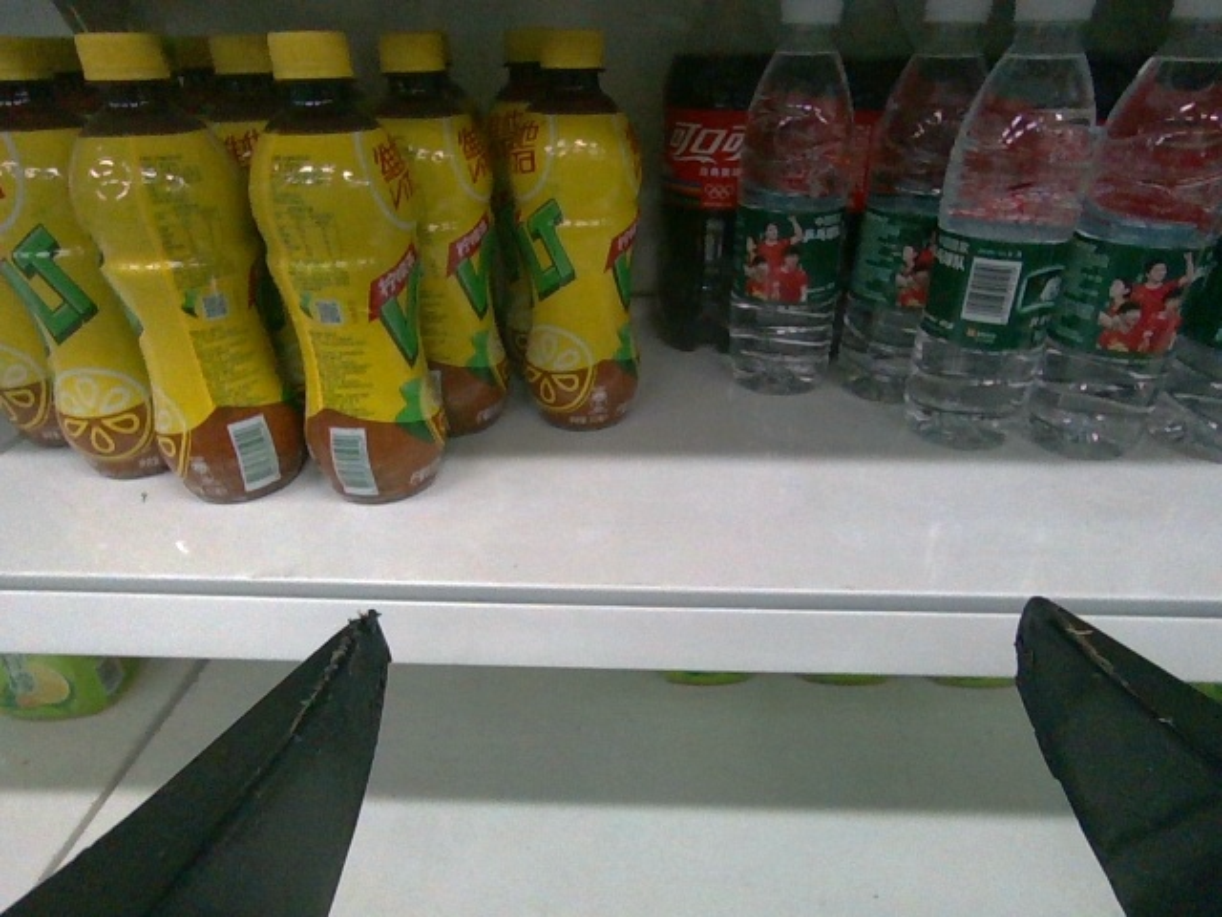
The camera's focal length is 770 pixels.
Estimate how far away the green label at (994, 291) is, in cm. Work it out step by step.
Actual size ~ 5.9 cm
Edge pixels: (933, 282), (1055, 301)
Size in pixels = sqrt((1055 - 933)**2 + (301 - 282)**2) = 123 px
Distance from the camera = focal length * actual size / size in pixels = 770 * 5.9 / 123 = 36.9 cm
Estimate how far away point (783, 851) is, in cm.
48.9
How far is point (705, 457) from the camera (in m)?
0.419
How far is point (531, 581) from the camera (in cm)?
32.8
